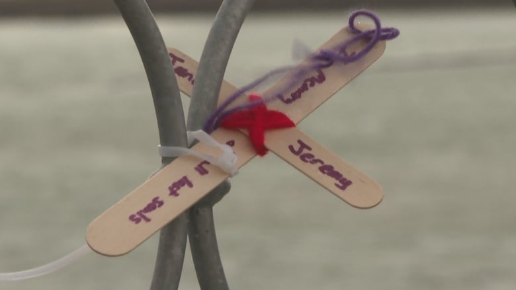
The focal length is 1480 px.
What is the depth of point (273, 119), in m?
0.649
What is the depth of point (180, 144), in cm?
62.1
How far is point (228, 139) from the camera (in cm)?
64.5
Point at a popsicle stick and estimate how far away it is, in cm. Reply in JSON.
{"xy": [200, 182], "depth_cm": 61.7}
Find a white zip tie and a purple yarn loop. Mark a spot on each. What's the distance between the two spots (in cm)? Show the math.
White zip tie: pixel (208, 140), depth ~ 63.2 cm
Purple yarn loop: pixel (311, 65), depth ~ 66.4 cm
Gap in the image plane ~ 5.6 cm
Depth gap = 66.4 - 63.2 = 3.2 cm
Distance = sqrt(gap in the image plane**2 + depth gap**2) = sqrt(5.6**2 + 3.2**2) = 6.4 cm
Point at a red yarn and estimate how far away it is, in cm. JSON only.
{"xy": [257, 123], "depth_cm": 64.1}
